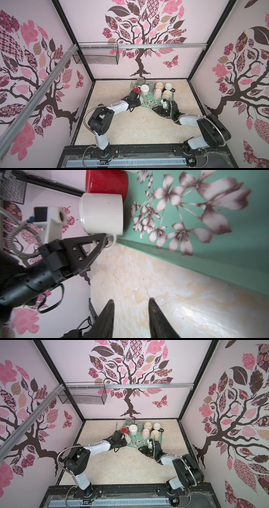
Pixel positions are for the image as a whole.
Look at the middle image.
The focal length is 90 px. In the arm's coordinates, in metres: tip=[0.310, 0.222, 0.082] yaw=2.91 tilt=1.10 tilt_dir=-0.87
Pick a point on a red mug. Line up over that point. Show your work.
Red mug: at (106, 181)
Spot straight below the gripper: (174, 292)
Error right in the picture ~ -0.105 m
Error up in the picture ~ 0.199 m
Picture right, in the arm's axes = (cos(yaw), sin(yaw)) = (cos(2.91), sin(2.91)) = (-0.973, 0.230)
Picture up, in the arm's axes = (-sin(yaw), cos(yaw)) = (-0.230, -0.973)
Move = error right * picture right + error up * picture up = -0.105 * (-0.973, 0.230) + 0.199 * (-0.230, -0.973) = (0.056, -0.218) m
Goal = tip + move = (0.310, 0.222) + (0.056, -0.218) = (0.366, 0.004) m
Length of the move = sqrt(0.056**2 + (-0.218)**2) = 0.225 m
Lined up before moving (within 0.02 m)? 0.225 >= 0.02, so no
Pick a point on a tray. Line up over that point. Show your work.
Tray: at (218, 264)
Spot straight below the gripper: (174, 292)
Error right in the picture ~ 0.051 m
Error up in the picture ~ 0.039 m
Picture right, in the arm's axes = (cos(yaw), sin(yaw)) = (cos(2.91), sin(2.91)) = (-0.973, 0.230)
Picture up, in the arm's axes = (-sin(yaw), cos(yaw)) = (-0.230, -0.973)
Move = error right * picture right + error up * picture up = 0.051 * (-0.973, 0.230) + 0.039 * (-0.230, -0.973) = (-0.059, -0.026) m
Goal = tip + move = (0.310, 0.222) + (-0.059, -0.026) = (0.251, 0.196) m
Length of the move = sqrt((-0.059)**2 + (-0.026)**2) = 0.064 m
Lined up before moving (within 0.02 m)? 0.064 >= 0.02, so no
